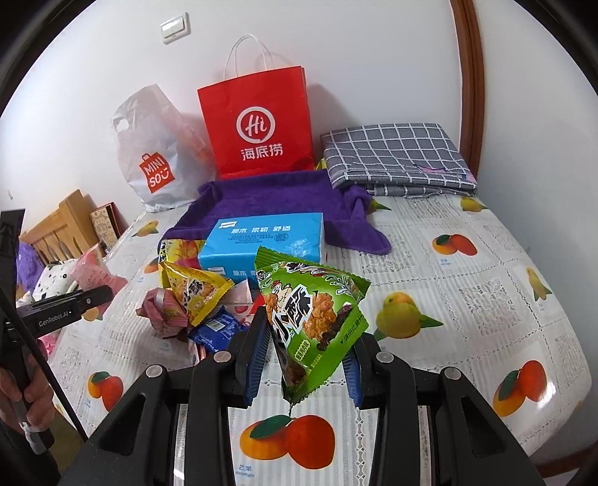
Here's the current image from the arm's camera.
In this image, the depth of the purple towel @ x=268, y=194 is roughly 485 millimeters.
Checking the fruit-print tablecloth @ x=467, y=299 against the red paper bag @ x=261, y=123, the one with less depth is the fruit-print tablecloth.
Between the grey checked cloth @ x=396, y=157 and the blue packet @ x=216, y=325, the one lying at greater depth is the grey checked cloth.
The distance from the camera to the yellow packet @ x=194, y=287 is 230 millimeters.
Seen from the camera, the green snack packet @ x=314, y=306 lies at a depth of 85 millimeters.
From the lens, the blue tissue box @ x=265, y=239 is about 270 millimeters away.
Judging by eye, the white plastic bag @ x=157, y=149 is 409 millimeters from the camera.
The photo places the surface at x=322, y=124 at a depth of 536 millimeters.
